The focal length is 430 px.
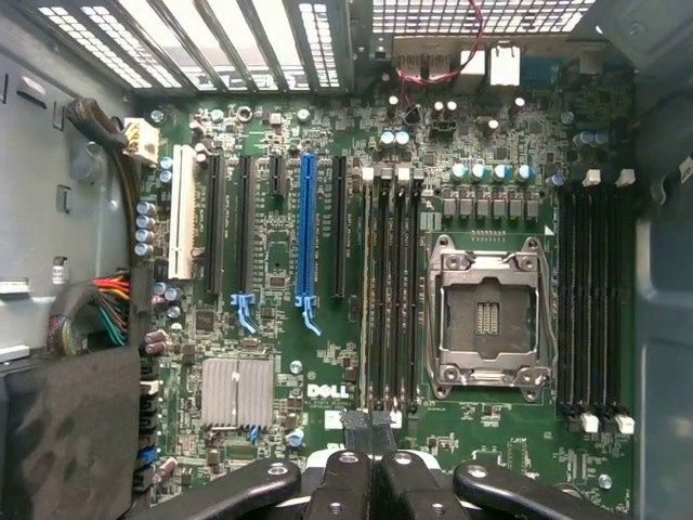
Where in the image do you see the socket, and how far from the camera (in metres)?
(484,316), 0.270 metres

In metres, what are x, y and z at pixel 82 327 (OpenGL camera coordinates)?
(-0.153, -0.037, -0.247)

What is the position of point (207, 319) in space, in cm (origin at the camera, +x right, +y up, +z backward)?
(-9.1, -3.6, -28.2)

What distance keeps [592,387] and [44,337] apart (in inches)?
12.37

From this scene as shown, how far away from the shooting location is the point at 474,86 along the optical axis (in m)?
0.266

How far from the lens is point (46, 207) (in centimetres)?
21.7

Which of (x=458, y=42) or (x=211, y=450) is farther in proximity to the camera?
(x=211, y=450)

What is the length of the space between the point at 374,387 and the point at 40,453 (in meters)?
0.174

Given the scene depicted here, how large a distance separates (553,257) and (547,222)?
0.074 feet

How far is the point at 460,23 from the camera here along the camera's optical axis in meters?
0.234

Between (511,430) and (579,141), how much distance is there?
18.9 centimetres

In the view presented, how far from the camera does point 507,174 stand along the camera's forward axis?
0.893 feet

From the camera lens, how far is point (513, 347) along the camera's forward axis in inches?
10.56

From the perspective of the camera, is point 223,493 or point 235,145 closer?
point 223,493

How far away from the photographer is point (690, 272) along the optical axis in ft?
0.743

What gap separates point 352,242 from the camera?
0.280 metres

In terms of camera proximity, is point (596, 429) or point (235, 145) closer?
point (596, 429)

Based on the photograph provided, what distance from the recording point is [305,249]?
0.275 m
